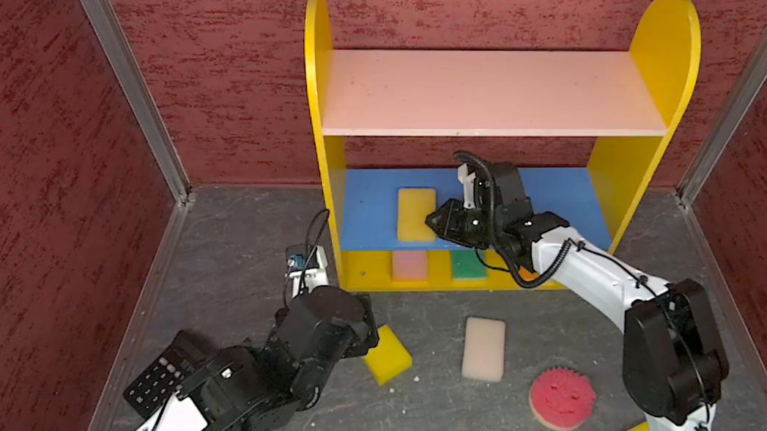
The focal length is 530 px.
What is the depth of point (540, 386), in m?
0.89
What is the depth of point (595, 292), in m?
0.63
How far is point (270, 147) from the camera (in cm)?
118.0
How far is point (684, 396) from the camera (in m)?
0.55
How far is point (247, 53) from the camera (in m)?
1.01
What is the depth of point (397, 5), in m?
0.93
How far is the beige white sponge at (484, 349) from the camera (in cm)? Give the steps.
Endpoints: (484, 317), (484, 381)
Real span ~ 11.8 cm
Span in pixels = 381 - 317 = 64 px
Distance from the camera = focal length * real span / span in pixels = 530 * 11.8 / 64 = 97.7 cm
